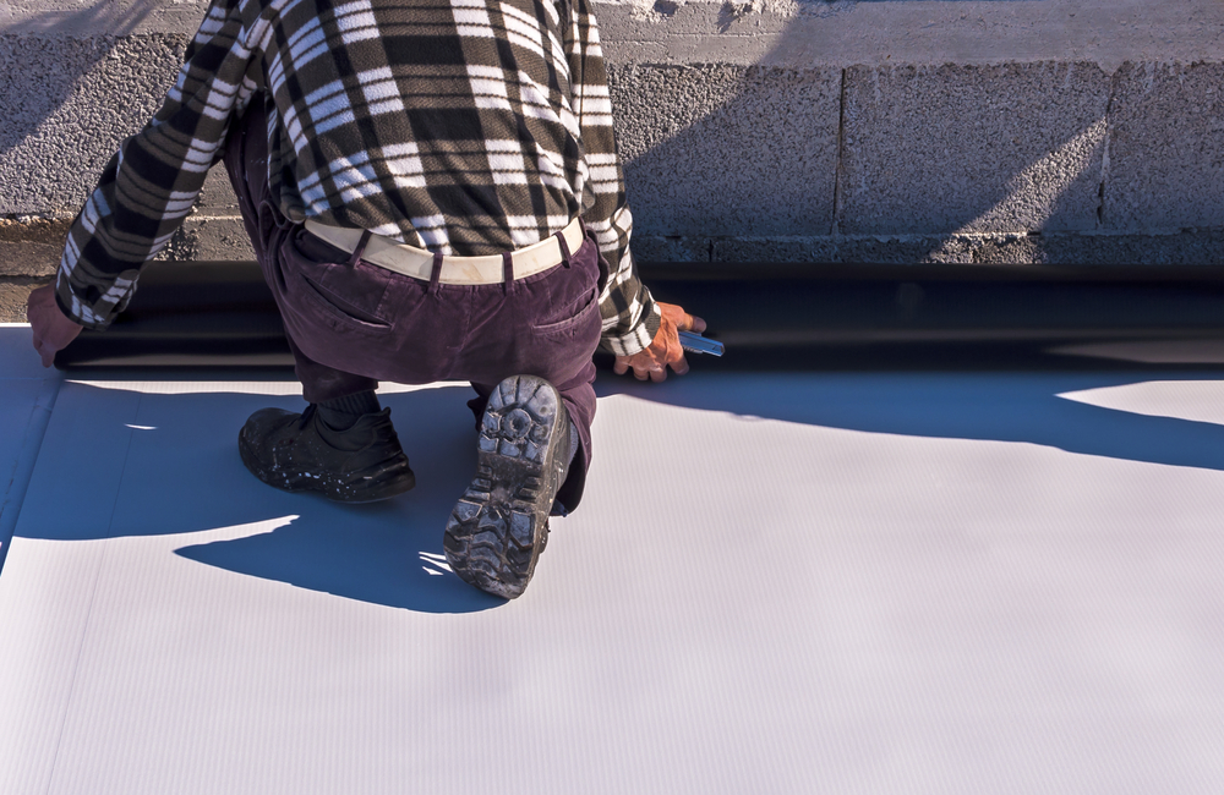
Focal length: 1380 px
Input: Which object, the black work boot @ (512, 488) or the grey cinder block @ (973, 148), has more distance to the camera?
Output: the grey cinder block
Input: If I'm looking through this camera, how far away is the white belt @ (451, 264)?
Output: approx. 1.56 m
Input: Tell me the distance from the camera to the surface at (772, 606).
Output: approx. 1.77 m
